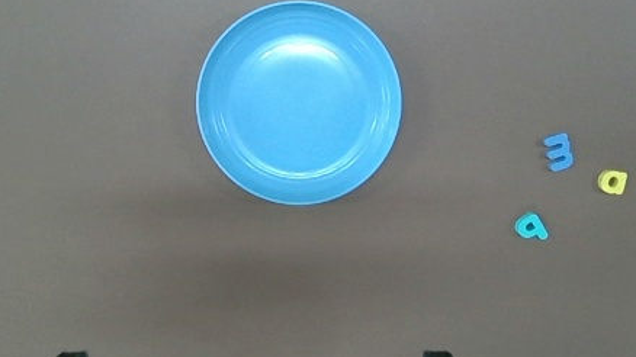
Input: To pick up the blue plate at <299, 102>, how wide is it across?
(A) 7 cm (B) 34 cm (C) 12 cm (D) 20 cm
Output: D
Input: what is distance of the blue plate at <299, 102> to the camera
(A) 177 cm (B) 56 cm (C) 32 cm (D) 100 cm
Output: B
